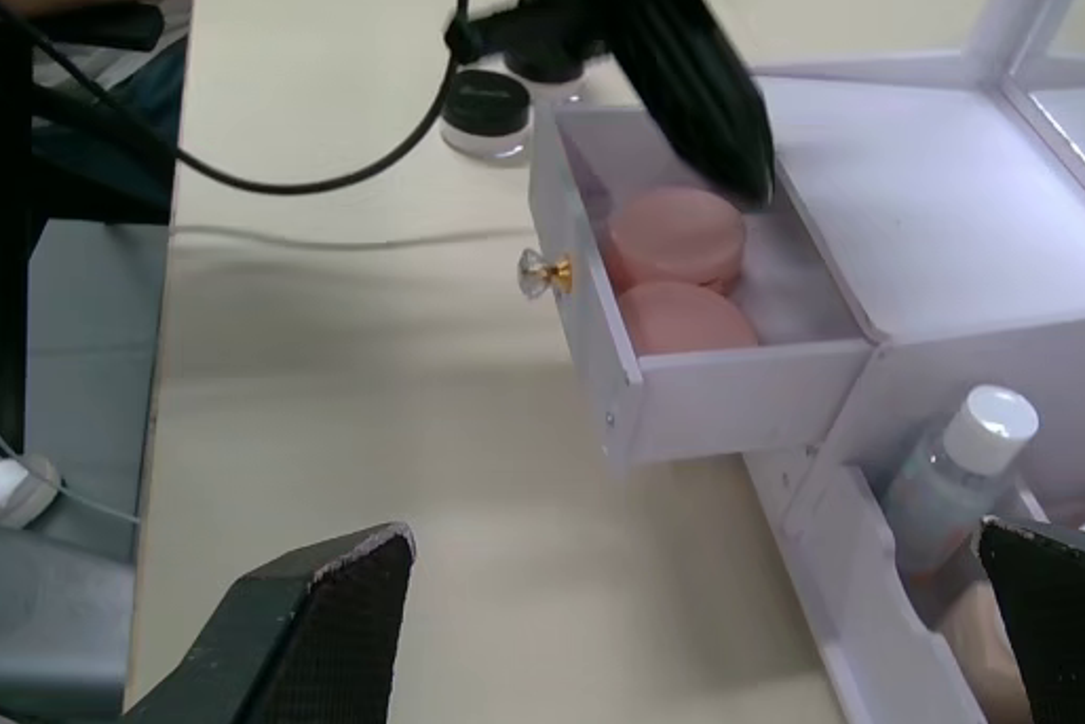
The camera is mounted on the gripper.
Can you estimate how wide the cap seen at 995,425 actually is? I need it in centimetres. My estimate is 2.1 centimetres.
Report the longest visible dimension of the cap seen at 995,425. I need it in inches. Looks like 1.1 inches.
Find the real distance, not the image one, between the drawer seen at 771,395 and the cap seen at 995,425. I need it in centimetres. roughly 6.8 centimetres
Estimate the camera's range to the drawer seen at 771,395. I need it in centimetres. Depth: 26.6 centimetres.
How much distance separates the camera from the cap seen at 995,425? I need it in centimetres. The cap seen at 995,425 sits about 25.1 centimetres away.
